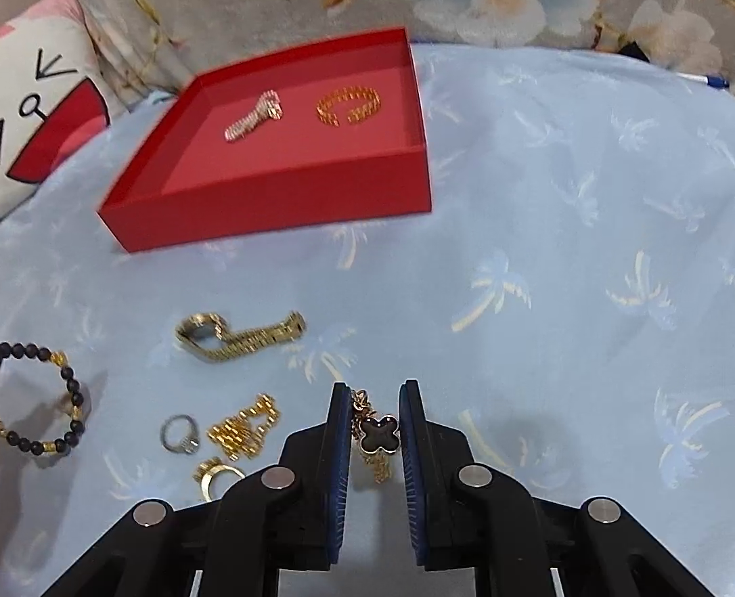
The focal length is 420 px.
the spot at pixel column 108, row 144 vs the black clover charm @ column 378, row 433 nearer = the black clover charm @ column 378, row 433
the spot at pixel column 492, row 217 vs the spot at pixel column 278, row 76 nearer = the spot at pixel column 492, row 217
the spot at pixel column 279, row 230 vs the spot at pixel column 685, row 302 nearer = the spot at pixel column 685, row 302
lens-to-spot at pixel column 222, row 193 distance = 24.9 centimeters
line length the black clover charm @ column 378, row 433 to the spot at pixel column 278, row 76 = 41.4 centimeters
